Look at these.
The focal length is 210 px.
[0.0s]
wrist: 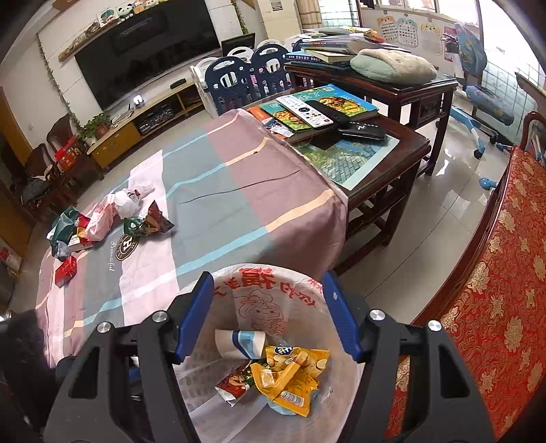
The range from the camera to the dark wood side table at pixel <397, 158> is 13.5 inches.
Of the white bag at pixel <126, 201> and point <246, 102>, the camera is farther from point <246, 102>.
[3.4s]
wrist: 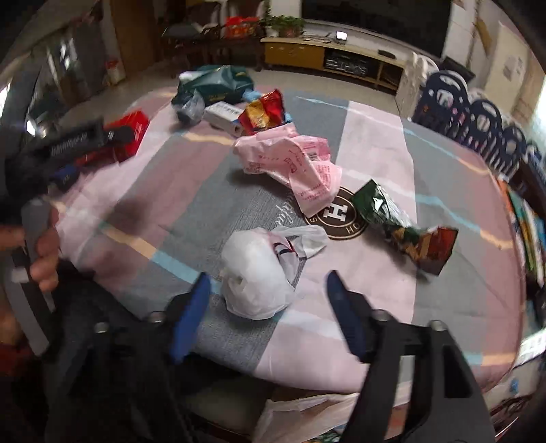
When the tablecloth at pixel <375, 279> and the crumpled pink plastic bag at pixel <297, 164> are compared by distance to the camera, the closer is the tablecloth.
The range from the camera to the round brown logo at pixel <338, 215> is 9.2 inches.
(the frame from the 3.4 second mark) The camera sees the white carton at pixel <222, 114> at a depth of 12.7 inches.
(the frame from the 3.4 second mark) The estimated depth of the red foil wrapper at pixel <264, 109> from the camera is 11.4 inches.
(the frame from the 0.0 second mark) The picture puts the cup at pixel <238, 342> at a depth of 12.2 inches.
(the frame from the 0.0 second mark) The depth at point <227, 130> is 21.1 inches.
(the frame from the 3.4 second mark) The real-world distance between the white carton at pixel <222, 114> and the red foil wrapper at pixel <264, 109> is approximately 3.3 inches.
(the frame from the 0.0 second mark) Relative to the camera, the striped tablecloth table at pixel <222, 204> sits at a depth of 14.1 inches.
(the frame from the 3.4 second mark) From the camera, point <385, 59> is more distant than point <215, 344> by 47.3 inches.
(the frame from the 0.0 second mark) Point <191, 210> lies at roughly 14.4 inches from the camera.
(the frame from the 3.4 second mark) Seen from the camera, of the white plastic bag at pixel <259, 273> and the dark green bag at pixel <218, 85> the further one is the dark green bag.
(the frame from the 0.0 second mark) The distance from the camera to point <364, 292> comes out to 24.8 inches.
